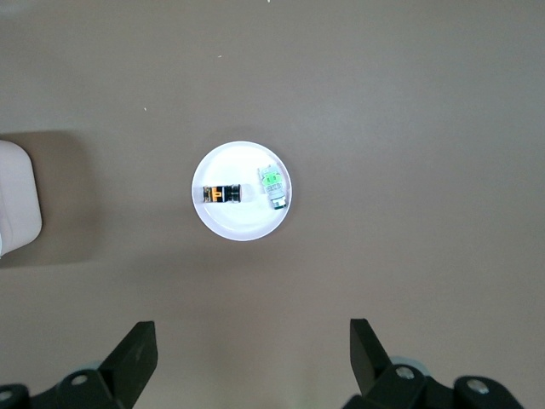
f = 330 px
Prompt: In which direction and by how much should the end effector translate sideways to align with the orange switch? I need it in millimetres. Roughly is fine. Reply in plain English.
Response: The left/right gap between the gripper fingers and the orange switch measures 79 millimeters left.

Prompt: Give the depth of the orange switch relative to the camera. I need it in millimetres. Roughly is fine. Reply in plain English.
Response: The distance between the camera and the orange switch comes out to 591 millimeters.

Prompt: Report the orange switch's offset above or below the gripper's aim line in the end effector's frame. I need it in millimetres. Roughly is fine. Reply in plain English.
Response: In the gripper's frame, the orange switch sits relative to its pointing line, up or down, at 30 millimeters up.

